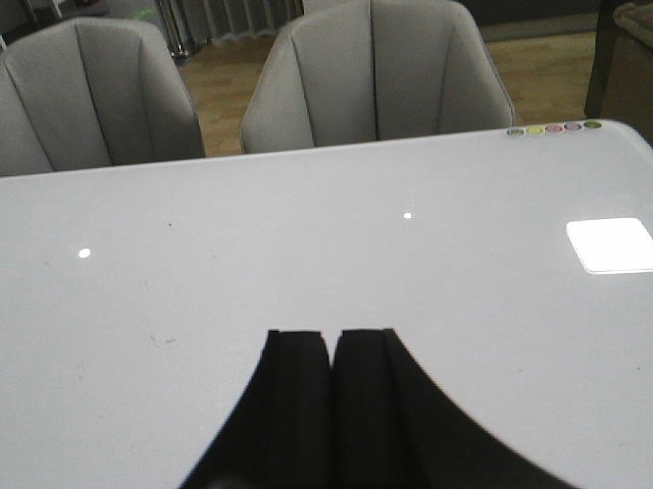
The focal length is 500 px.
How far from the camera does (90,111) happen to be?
44.15 inches

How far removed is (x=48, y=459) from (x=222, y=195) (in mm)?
415

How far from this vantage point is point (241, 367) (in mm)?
502

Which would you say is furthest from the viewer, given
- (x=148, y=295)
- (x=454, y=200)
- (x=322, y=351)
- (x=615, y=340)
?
(x=454, y=200)

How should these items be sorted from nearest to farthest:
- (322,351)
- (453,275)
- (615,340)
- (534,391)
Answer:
(322,351), (534,391), (615,340), (453,275)

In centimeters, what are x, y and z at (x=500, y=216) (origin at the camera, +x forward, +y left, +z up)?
(63.3, -22.2, 2.1)

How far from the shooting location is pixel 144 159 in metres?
1.13

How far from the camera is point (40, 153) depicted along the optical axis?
1113 mm

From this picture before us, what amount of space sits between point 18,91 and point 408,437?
48.62 inches

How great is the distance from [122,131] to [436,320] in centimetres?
88.2

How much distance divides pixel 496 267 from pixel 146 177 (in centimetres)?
57.0

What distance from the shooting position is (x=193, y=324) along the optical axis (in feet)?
1.83

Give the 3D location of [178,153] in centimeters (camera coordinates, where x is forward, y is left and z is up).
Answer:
(106.2, 30.6, 16.8)

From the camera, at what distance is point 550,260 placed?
0.56 metres

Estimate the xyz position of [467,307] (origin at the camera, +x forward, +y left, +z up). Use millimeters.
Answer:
(525, -151, -78)

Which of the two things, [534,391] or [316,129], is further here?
[316,129]

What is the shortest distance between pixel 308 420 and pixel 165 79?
105.1 centimetres

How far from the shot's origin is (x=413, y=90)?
93.6 cm

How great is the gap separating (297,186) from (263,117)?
8.58 inches

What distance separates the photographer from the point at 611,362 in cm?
45.3

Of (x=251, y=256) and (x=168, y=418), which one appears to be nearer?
(x=168, y=418)

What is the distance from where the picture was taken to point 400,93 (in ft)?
3.10

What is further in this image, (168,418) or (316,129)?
(316,129)
